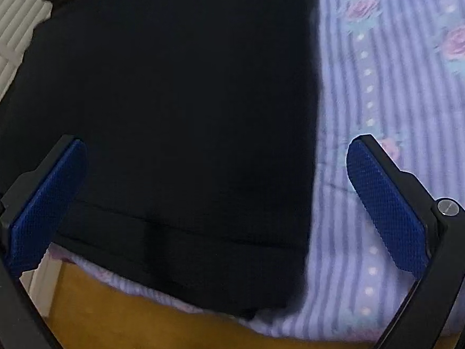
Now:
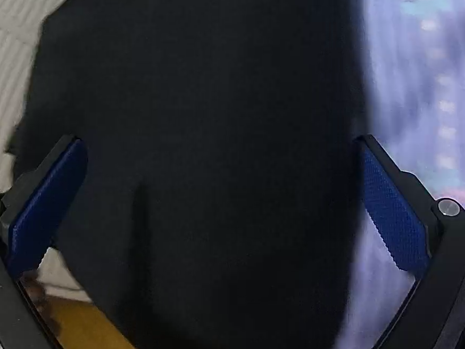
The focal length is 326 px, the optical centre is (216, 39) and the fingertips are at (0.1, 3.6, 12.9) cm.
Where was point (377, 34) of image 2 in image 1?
[326, 43]
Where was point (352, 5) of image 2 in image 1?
[311, 25]
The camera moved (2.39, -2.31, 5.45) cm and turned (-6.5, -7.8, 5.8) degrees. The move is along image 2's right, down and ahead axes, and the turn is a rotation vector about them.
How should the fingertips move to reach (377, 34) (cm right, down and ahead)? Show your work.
Same point in image 1: (326, 43)
Lens distortion: significant, but it mostly cancels in the depth
Corrected for the turn = (326, 43) rotated by (6.5, 7.8, -5.8) degrees = (377, -9)
Disparity in y = -9 - 34 = -43 px
Pixels from centre = -9 - 39 = -48 px
Depth = (focal length * move down - pixels from centre * move ahead) / disparity = (326 * (-2.31) - (-48) * 5.45) / (-43) = (-753.06 - (-261.6)) / (-43) = -491.46 / (-43) = 11.4 cm
Right of the camera ~ 6.2 cm
Down from the camera ~ -0.2 cm
From the fingertips = (right, down, depth) - fingertips = (6.2, -0.2, 11.4) - (0.1, 3.6, 12.9) = (6.1, -3.8, -1.5) cm
If I closed now, would that point be between the fingertips? no
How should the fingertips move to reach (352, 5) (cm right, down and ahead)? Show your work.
Same point in image 1: (311, 25)
Lens distortion: significant, but it mostly cancels in the depth
Corrected for the turn = (311, 25) rotated by (6.5, 7.8, -5.8) degrees = (359, -27)
Disparity in y = -27 - 5 = -32 px
Pixels from centre = -27 - 39 = -66 px
Depth = (focal length * move down - pixels from centre * move ahead) / disparity = (326 * (-2.31) - (-66) * 5.45) / (-32) = (-753.06 - (-359.7)) / (-32) = -393.36 / (-32) = 12.3 cm
Right of the camera ~ 5.5 cm
Down from the camera ~ -1.3 cm
From the fingertips = (right, down, depth) - fingertips = (5.5, -1.3, 12.3) - (0.1, 3.6, 12.9) = (5.4, -4.9, -0.6) cm
If I closed now, would that point be between the fingertips? no
